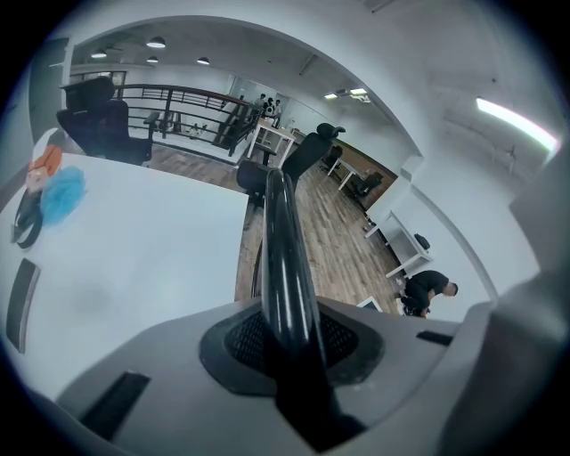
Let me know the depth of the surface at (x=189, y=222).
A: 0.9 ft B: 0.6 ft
A
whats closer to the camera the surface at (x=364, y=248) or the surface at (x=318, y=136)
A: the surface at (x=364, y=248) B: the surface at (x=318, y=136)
B
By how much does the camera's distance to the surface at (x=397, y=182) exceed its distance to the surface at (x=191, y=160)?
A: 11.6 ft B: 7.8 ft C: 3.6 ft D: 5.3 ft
C
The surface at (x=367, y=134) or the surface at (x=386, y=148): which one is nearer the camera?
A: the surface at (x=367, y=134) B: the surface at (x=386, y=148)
B
